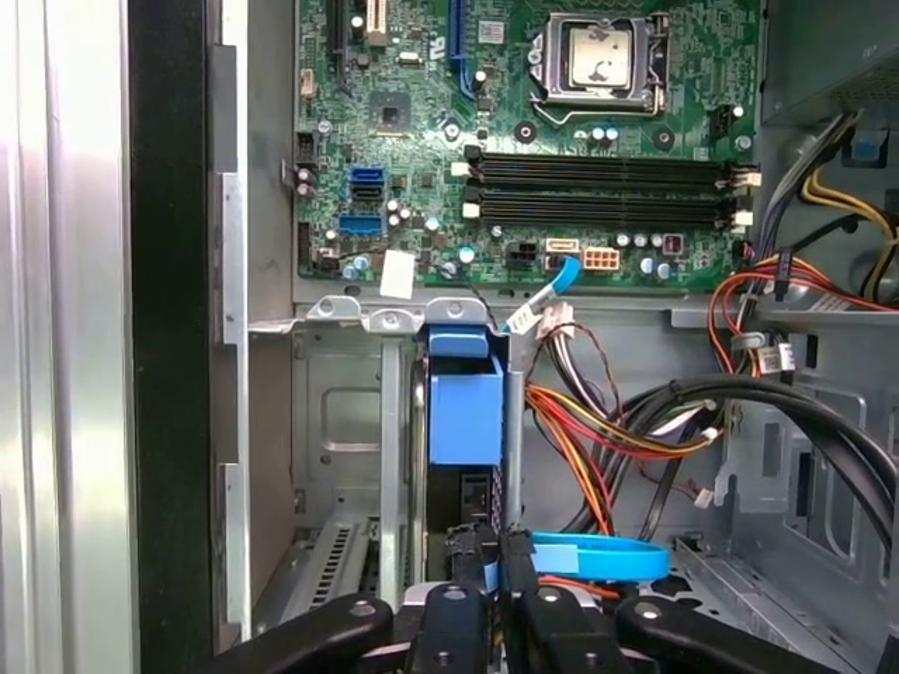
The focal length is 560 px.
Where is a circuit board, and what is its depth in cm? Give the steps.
Position in the image: (416, 87)
Opposite edges: (297, 145), (752, 145)
Size in the image = 752 - 297 = 455 px
True size: about 24.6 cm
Depth = focal length * true size / size in the image = 560 * 24.6 / 455 = 30.3 cm
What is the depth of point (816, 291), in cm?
27.0
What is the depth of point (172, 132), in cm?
13.8
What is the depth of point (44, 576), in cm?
14.0
